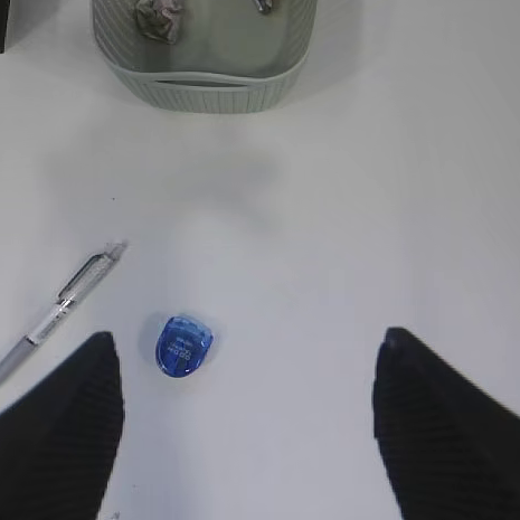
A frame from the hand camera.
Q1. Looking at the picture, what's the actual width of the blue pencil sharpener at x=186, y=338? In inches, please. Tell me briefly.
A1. The breadth of the blue pencil sharpener at x=186, y=338 is about 1.4 inches.

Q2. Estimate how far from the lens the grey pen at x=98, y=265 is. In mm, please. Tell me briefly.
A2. The camera is separated from the grey pen at x=98, y=265 by 418 millimeters.

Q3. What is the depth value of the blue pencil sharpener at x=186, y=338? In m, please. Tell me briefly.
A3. The range from the camera to the blue pencil sharpener at x=186, y=338 is 0.401 meters.

